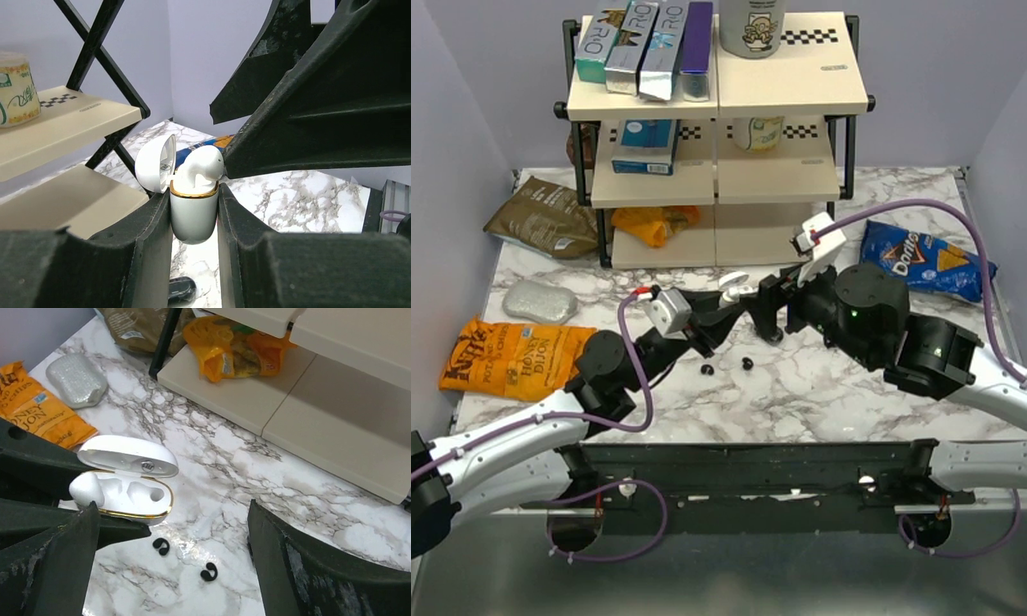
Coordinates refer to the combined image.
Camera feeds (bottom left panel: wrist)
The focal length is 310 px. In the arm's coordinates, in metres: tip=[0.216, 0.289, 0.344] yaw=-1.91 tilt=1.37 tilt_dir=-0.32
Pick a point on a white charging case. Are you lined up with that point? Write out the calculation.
White charging case: at (122, 499)
Where the gripper would land if lowered vertically: (204, 596)
Offset right in the picture ≈ -0.028 m
Offset up in the picture ≈ 0.011 m
Picture right, in the arm's axes = (cos(yaw), sin(yaw)) = (cos(-1.91), sin(-1.91)) = (-0.333, -0.943)
Picture up, in the arm's axes = (-sin(yaw), cos(yaw)) = (0.943, -0.333)
Move = offset right × picture right + offset up × picture up = -0.028 × (-0.333, -0.943) + 0.011 × (0.943, -0.333) = (0.020, 0.023) m
New position = tip + move = (0.216, 0.289) + (0.020, 0.023) = (0.236, 0.312) m
Distance to move = √(0.020² + 0.023²) = 0.030 m
Lined up (within 0.02 m)? 0.030 ≥ 0.02, so no
